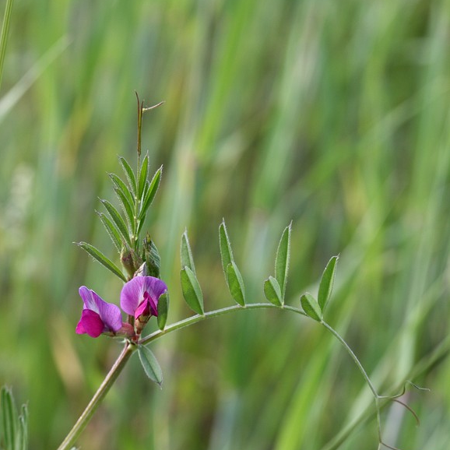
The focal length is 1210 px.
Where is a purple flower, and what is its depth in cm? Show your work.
Pixel: (97, 314)
Edge pixels: (79, 289), (113, 333)
Span in the image = sqrt((113 - 79)^2 + (333 - 289)^2) = 56 px
Actual span: about 1.3 cm
Distance = focal length * actual span / span in the image = 1210 * 1.3 / 56 = 28.1 cm
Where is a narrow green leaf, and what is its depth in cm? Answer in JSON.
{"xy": [22, 448], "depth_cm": 31.6}
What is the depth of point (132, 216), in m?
0.292
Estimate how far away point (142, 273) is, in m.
0.285
